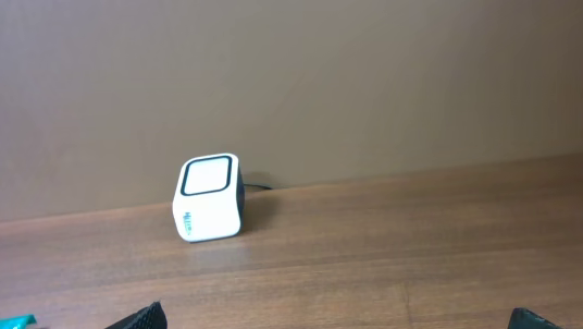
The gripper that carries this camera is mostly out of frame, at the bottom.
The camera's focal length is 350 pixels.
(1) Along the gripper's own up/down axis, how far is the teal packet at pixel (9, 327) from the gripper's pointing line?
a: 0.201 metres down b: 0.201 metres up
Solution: a: 0.201 metres down
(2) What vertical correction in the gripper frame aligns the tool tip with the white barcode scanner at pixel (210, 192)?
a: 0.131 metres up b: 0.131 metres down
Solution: b: 0.131 metres down
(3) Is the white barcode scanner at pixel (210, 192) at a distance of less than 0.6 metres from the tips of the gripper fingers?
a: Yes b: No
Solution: a: Yes
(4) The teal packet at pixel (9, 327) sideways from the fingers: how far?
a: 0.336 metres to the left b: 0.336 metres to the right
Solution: a: 0.336 metres to the left
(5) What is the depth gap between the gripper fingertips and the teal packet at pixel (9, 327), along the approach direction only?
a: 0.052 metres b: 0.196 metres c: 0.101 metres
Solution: b: 0.196 metres
